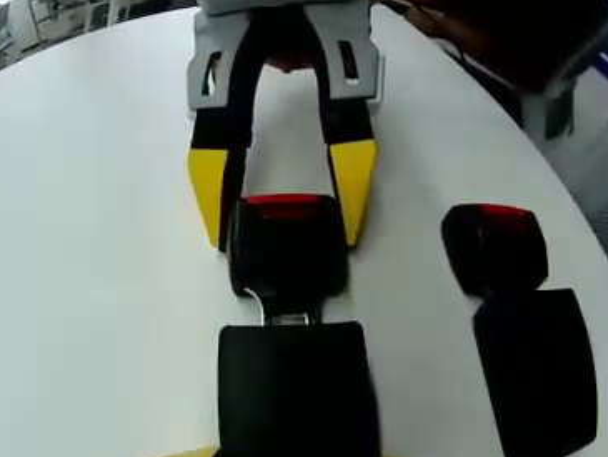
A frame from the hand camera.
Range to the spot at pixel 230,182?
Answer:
17.0 centimetres
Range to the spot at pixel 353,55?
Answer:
15.9 centimetres
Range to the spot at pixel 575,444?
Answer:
9.2 centimetres
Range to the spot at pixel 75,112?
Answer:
27.2 centimetres
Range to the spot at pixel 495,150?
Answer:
24.5 centimetres
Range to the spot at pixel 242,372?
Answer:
10.8 centimetres
